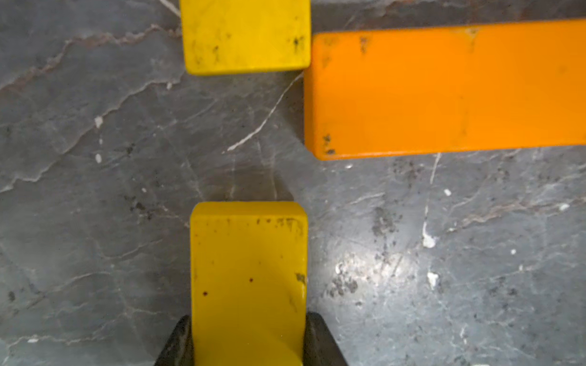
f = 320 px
Let me know the depth of the orange bar near (486,85). Measure in centimetres. Digits only.
8.1
is the camera less than 12 centimeters away from the yellow block near (247,262)
Yes
The spot at (148,223) is how far from the camera? Measure in centimetres. Digits only.
9.0
the spot at (349,105) further than 13 centimeters from cam
No
If I'm looking through this camera, how far away is the spot at (364,136)? Measure in centimetres. Digits only.
7.9
